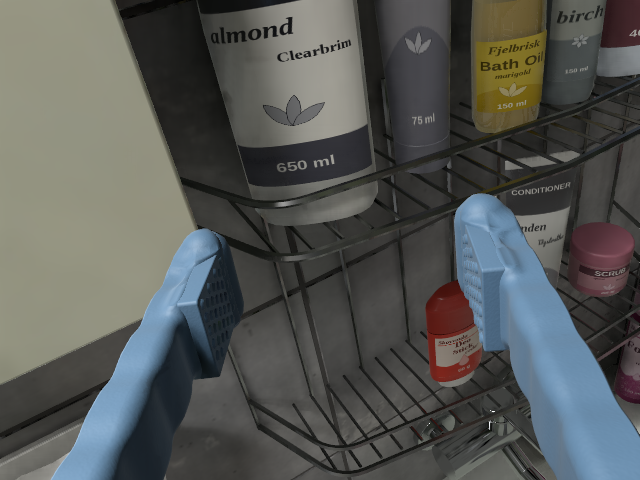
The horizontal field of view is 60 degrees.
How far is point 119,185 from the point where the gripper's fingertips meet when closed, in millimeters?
98

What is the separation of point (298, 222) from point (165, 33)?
0.143 meters

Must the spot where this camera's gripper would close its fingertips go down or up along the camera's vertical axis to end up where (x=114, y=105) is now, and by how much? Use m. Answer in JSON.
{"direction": "up", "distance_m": 0.055}

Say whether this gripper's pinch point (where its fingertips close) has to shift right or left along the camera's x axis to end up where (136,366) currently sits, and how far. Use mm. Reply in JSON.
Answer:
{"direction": "left", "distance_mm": 49}

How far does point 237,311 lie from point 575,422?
0.366 feet

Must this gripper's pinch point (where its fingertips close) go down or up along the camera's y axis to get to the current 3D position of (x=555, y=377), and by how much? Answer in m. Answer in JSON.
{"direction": "down", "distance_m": 0.018}

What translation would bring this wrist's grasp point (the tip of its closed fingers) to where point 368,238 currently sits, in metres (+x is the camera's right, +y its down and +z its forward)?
(0.023, -0.008, 0.170)

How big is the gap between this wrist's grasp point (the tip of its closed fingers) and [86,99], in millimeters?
108

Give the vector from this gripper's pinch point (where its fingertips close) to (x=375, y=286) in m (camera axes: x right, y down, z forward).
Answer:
(0.046, 0.039, 0.361)

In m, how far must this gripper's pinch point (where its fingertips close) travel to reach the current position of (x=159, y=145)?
0.091

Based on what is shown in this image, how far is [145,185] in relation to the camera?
0.220 metres

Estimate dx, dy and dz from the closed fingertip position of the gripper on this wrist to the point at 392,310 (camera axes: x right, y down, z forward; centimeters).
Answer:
(6.7, 6.6, 39.0)

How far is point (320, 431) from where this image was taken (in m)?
0.602

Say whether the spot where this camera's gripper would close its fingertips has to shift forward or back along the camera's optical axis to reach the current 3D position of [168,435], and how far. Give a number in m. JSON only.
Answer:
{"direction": "back", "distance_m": 0.052}

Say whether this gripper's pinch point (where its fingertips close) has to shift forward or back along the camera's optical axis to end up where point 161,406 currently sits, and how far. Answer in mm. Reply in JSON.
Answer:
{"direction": "back", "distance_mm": 53}

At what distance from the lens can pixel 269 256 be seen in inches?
13.61

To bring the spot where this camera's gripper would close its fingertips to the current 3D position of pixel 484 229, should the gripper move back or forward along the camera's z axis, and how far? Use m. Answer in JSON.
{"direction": "back", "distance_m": 0.024}

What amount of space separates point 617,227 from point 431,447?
355 millimetres

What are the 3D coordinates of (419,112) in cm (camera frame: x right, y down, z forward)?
(6.6, -8.5, 36.8)

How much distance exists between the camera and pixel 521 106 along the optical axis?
408 millimetres
